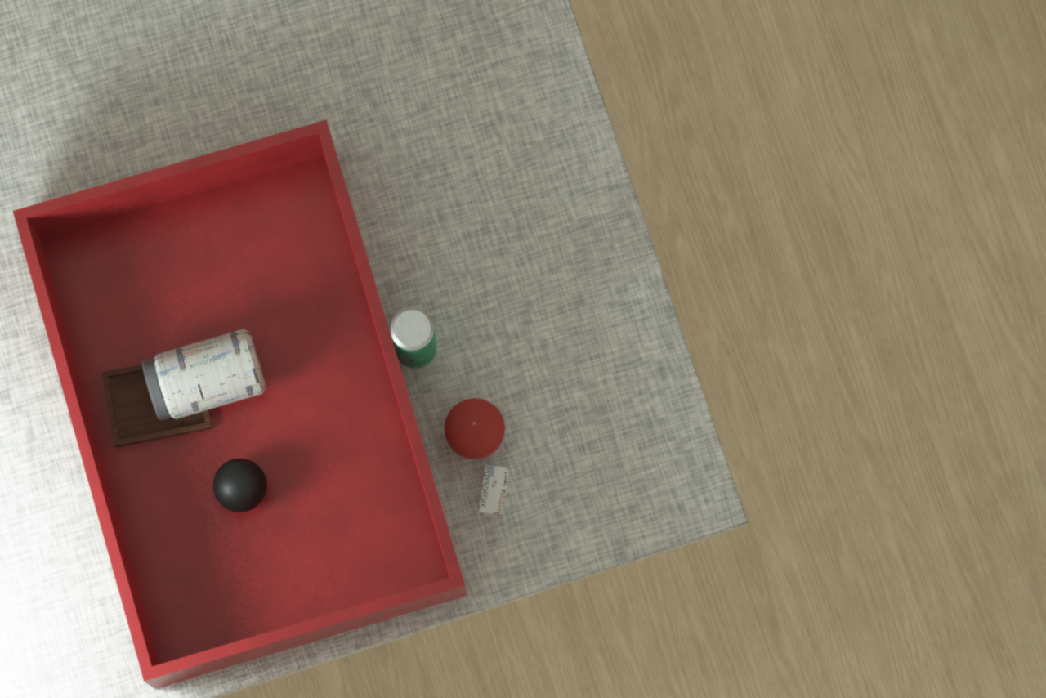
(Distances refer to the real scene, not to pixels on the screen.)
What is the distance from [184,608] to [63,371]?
1.085 ft

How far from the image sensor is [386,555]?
4079mm

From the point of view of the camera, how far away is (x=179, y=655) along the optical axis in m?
4.06

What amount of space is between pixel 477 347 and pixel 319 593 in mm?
365

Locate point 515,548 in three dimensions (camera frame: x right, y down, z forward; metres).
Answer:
(-0.010, 0.247, 4.083)

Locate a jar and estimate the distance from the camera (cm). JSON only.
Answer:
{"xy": [204, 375], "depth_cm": 403.2}

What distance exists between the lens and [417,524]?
4.09 m

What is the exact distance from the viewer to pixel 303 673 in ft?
15.53

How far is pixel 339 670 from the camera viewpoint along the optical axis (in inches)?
186.39

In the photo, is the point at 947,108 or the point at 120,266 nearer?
the point at 120,266

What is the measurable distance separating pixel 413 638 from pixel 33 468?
2.720 feet

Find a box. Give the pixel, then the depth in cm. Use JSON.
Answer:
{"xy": [493, 490], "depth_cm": 407.2}

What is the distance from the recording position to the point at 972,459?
15.717ft

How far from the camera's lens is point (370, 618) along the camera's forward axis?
13.119 feet

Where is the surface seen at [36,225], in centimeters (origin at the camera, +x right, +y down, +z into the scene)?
(-60.2, -15.3, 408.2)

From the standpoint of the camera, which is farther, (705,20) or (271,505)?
(705,20)

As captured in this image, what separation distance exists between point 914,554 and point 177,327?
48.26 inches

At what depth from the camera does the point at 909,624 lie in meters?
4.75
